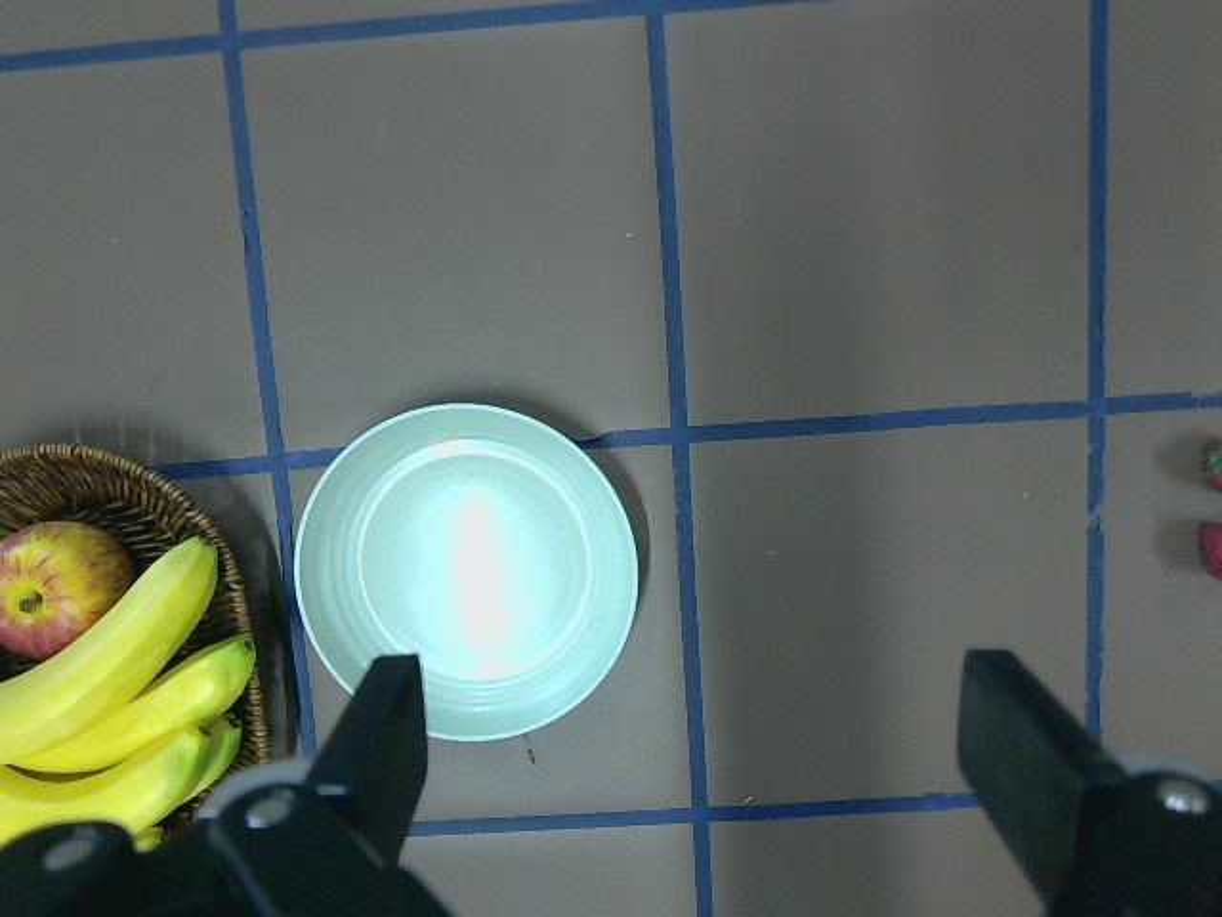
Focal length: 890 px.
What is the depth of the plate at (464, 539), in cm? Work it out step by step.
Physical size: about 19.8 cm
Opposite edges: (315, 487), (620, 650)
Apparent size = sqrt((620 - 315)^2 + (650 - 487)^2) = 346 px
Distance = focal length * physical size / apparent size = 890 * 19.8 / 346 = 50.9 cm
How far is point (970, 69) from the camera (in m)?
0.489
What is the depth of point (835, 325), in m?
0.510
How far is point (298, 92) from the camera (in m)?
0.500
